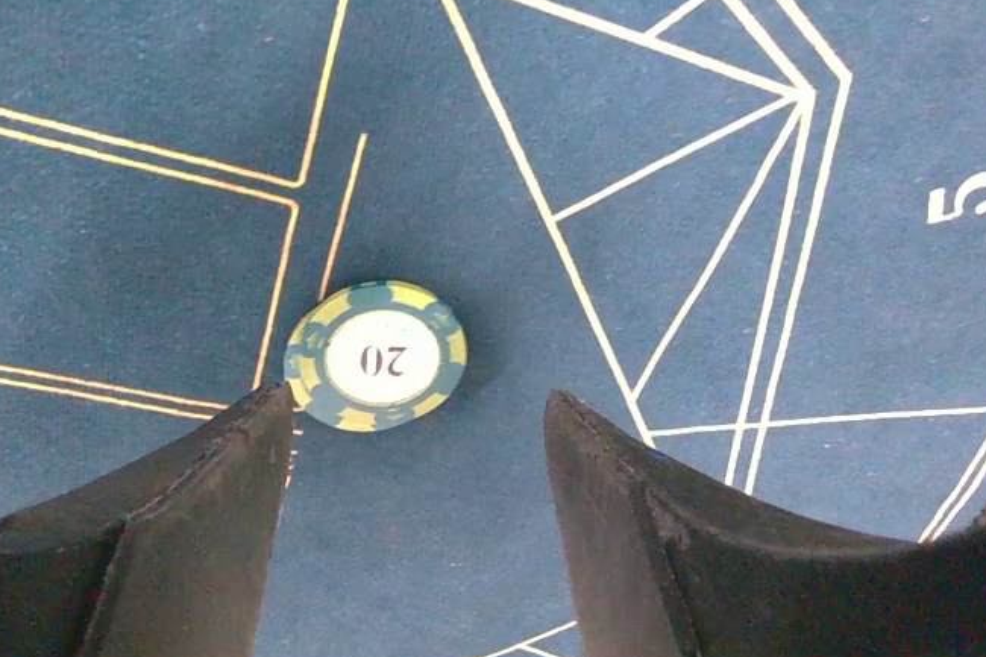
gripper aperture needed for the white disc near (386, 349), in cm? 2.8 centimetres
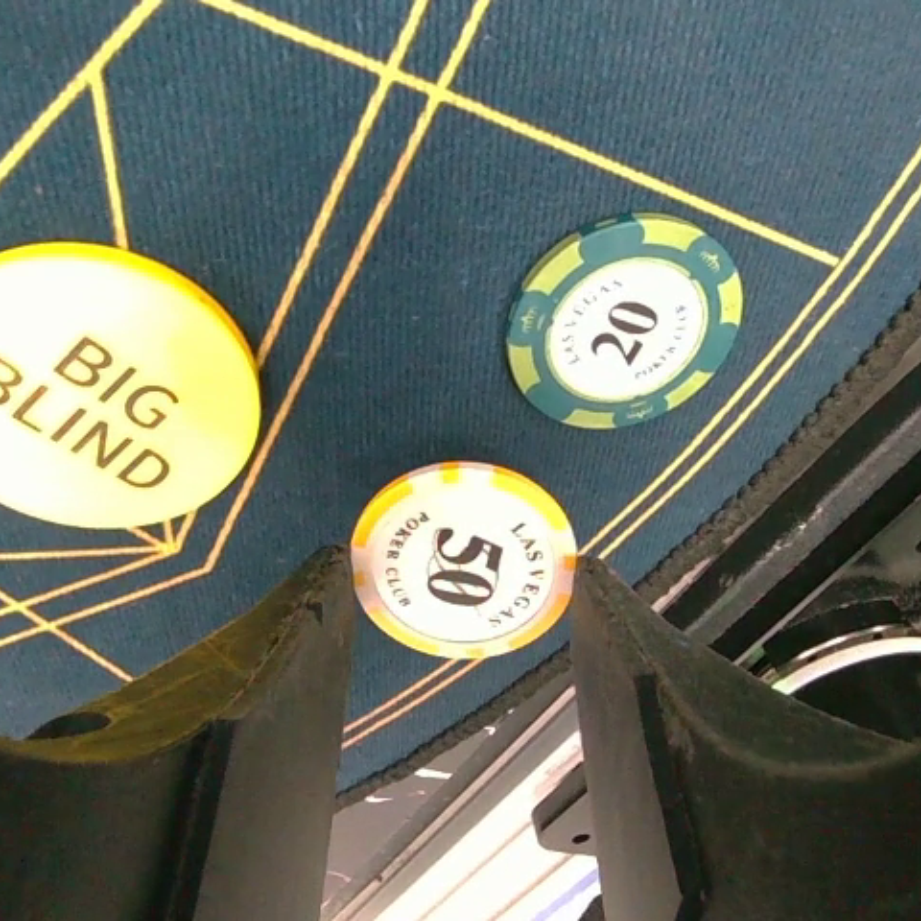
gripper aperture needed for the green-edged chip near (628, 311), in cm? 3.9 centimetres
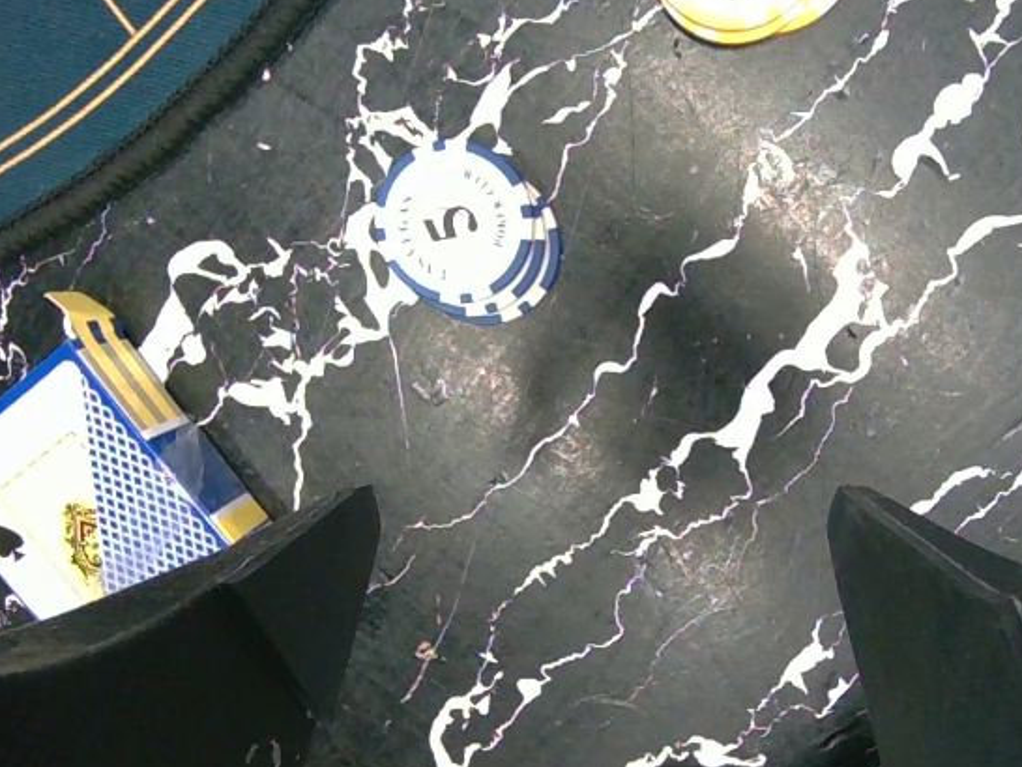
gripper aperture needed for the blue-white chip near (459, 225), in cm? 4.0 centimetres
